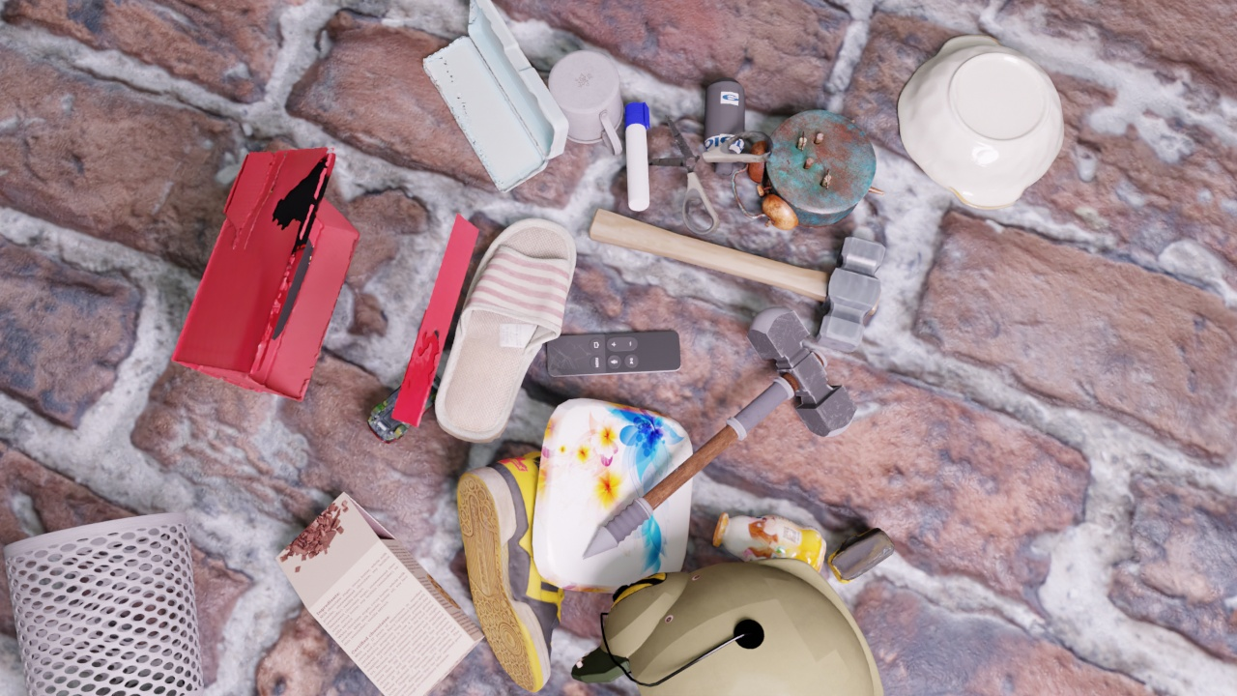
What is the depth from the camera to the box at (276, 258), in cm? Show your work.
Edges: (323, 147), (239, 387)
True span across the line of sight: about 23.4 cm
Apparent span = sqrt((323 - 239)^2 + (387 - 147)^2) = 254 px
Focal length: about 890 px
Distance from the camera = focal length * true span / apparent span = 890 * 23.4 / 254 = 82.0 cm
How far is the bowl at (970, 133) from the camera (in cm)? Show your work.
Edges: (921, 64), (1038, 180)
True span across the line of sight: about 18.6 cm
Apparent span = sqrt((1038 - 921)^2 + (180 - 64)^2) = 165 px
Distance from the camera = focal length * true span / apparent span = 890 * 18.6 / 165 = 100.3 cm
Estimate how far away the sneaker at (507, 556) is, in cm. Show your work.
Edges: (495, 462), (534, 691)
True span across the line of sight: about 23.5 cm
Apparent span = sqrt((534 - 495)^2 + (691 - 462)^2) = 232 px
Distance from the camera = focal length * true span / apparent span = 890 * 23.5 / 232 = 90.2 cm
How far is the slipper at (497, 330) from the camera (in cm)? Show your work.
Edges: (542, 218), (471, 442)
True span across the line of sight: about 25.2 cm
Apparent span = sqrt((542 - 471)^2 + (442 - 218)^2) = 235 px
Distance from the camera = focal length * true span / apparent span = 890 * 25.2 / 235 = 95.4 cm
